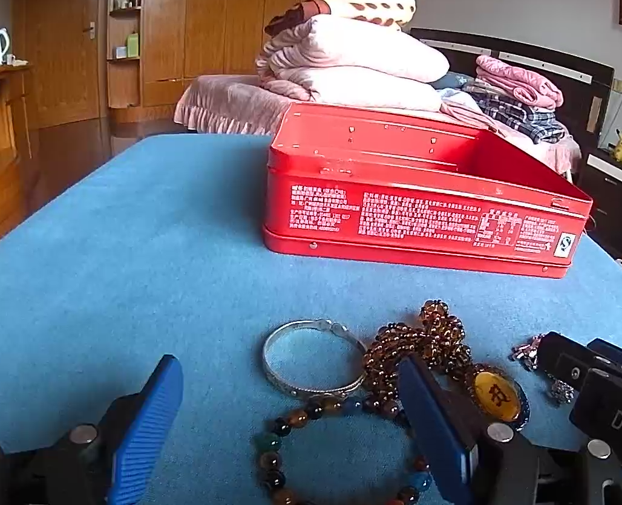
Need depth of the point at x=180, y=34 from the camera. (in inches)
108.7
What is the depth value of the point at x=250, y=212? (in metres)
0.292
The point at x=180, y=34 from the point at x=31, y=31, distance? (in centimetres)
158.6
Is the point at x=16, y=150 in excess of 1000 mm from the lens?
Yep.
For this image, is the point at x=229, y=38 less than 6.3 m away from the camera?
Yep.
